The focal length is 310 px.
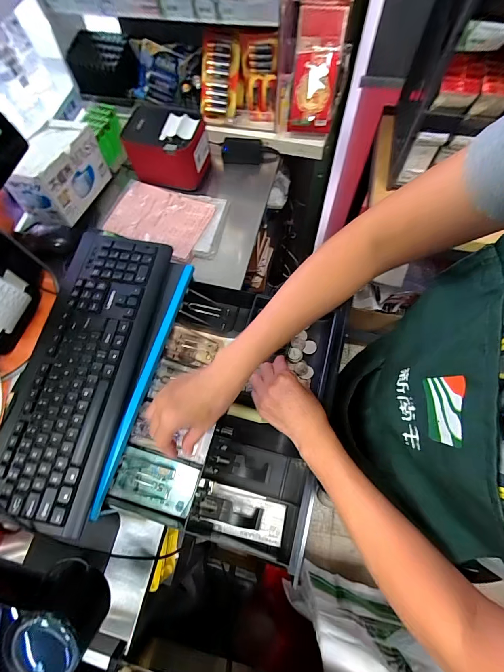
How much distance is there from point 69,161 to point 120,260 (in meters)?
0.285

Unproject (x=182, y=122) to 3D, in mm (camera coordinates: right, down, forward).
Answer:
(-145, -435, 685)

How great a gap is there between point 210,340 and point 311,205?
3.801ft

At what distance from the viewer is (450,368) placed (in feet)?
0.772

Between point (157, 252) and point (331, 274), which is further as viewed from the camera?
point (157, 252)

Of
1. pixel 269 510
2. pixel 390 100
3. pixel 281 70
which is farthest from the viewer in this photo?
pixel 390 100

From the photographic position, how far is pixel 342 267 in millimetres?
334

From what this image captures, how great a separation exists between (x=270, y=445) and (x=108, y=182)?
0.703 meters

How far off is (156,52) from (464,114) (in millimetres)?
652

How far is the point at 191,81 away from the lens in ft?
2.517

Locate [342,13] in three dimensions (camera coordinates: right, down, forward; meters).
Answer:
(0.195, -0.694, 0.747)

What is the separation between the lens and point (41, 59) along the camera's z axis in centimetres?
93.2

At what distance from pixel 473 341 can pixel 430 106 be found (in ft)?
2.335

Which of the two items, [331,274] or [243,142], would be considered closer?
[331,274]

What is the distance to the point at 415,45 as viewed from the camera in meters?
1.233

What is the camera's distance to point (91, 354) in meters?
0.454

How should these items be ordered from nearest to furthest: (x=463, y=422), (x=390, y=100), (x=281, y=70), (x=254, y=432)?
1. (x=463, y=422)
2. (x=254, y=432)
3. (x=281, y=70)
4. (x=390, y=100)

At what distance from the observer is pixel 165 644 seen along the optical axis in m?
0.497

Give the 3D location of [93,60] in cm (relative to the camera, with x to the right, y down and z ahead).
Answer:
(-35.4, -60.3, 74.1)

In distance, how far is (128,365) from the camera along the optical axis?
1.508 ft

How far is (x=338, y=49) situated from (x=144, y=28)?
39.8 centimetres

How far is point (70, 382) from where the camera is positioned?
1.433 feet

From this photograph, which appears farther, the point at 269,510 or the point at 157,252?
the point at 157,252
